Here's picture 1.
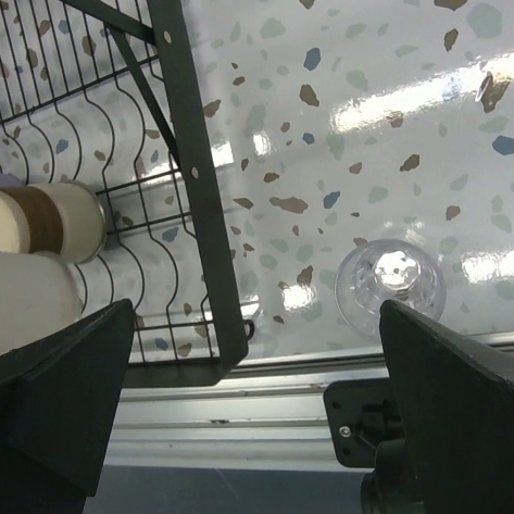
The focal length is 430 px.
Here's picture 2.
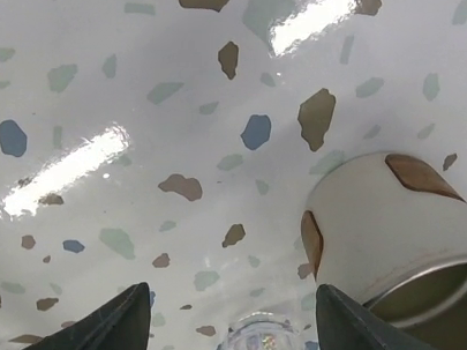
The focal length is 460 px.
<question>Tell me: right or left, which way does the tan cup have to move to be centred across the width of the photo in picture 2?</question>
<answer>left</answer>
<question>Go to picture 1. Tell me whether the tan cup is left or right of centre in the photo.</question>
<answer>left</answer>
